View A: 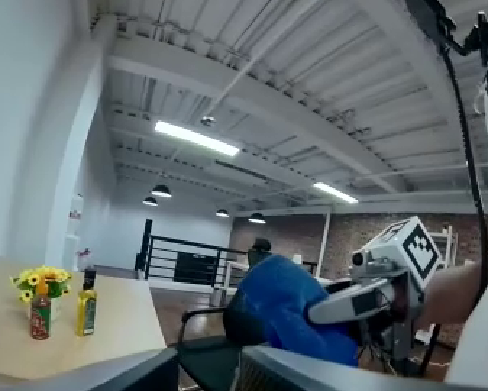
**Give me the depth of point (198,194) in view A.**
5.34m or so.

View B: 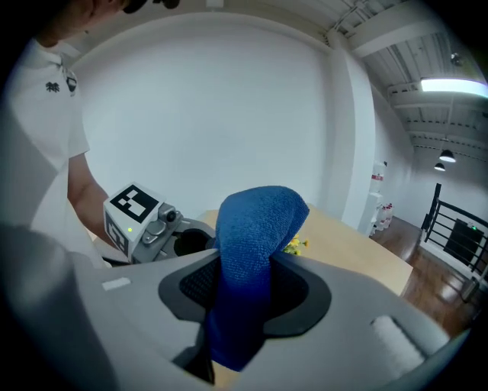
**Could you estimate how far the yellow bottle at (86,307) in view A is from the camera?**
It's 0.46m away.

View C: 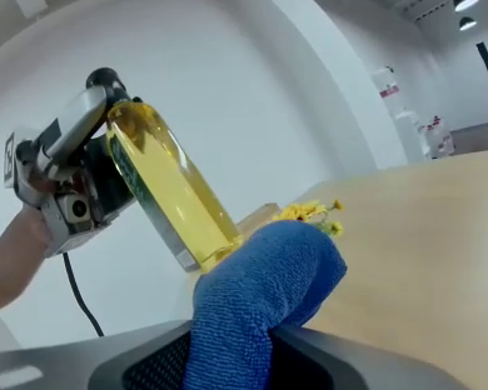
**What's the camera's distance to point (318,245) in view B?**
Around 0.53m.

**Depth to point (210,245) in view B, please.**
The depth is 0.18m.

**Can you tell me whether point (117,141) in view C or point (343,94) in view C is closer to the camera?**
Point (117,141) in view C is the nearer one.

